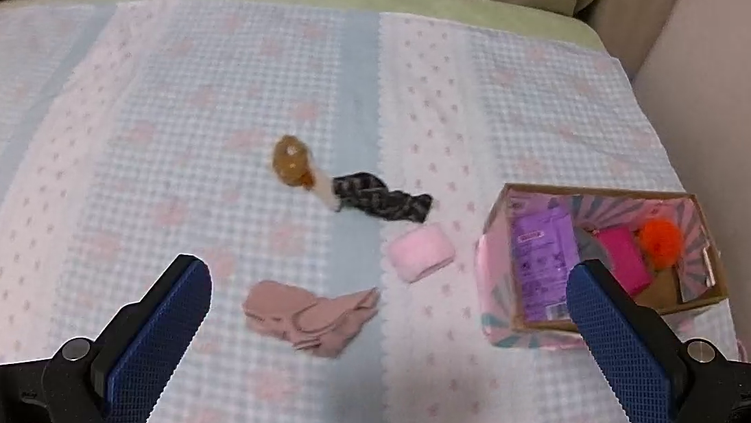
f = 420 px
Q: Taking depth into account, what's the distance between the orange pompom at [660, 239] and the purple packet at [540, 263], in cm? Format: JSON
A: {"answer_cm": 20.2}
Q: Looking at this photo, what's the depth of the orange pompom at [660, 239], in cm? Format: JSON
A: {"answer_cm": 49.7}
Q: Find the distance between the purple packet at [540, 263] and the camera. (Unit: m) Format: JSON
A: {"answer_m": 0.473}
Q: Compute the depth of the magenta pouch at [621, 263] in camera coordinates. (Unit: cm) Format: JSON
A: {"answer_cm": 48.2}
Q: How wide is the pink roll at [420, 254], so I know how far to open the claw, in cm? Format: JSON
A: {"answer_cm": 7.7}
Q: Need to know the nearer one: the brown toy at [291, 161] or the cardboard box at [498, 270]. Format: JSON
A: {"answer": "cardboard box"}
